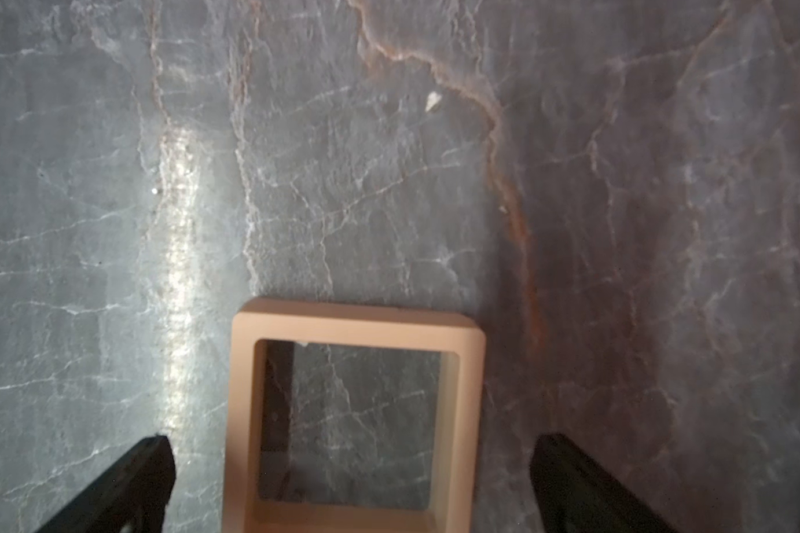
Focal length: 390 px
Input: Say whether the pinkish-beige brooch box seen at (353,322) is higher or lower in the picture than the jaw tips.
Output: Higher.
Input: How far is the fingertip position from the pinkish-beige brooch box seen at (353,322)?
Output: Approx. 1.2 inches.
